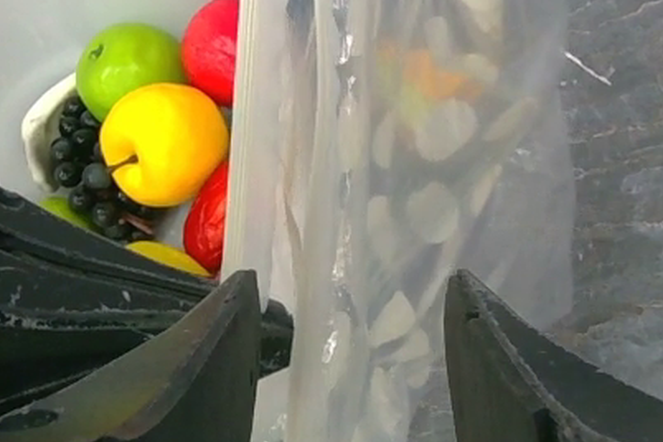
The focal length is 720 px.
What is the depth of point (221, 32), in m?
0.45
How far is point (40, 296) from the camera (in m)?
0.14
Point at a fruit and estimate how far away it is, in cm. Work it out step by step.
Position in the image: (165, 126)
Endpoints: (118, 186), (207, 97)
Size in the image = sqrt((207 - 118)^2 + (186 - 97)^2) = 126 px
Actual size: about 7.8 cm
Distance = focal length * actual size / size in the image = 720 * 7.8 / 126 = 44.6 cm
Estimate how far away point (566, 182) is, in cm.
41.3
